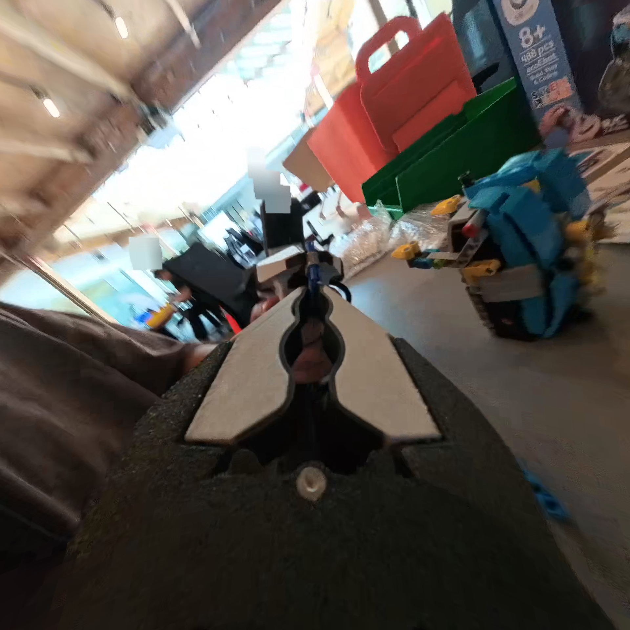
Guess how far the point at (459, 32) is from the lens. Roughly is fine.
Approx. 3 ft.
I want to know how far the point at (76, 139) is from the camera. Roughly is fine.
Approx. 14 ft.
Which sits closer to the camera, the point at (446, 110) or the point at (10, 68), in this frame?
The point at (446, 110).
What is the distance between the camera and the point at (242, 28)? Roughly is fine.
Approx. 13 ft.
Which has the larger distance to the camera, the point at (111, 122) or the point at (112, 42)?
The point at (111, 122).
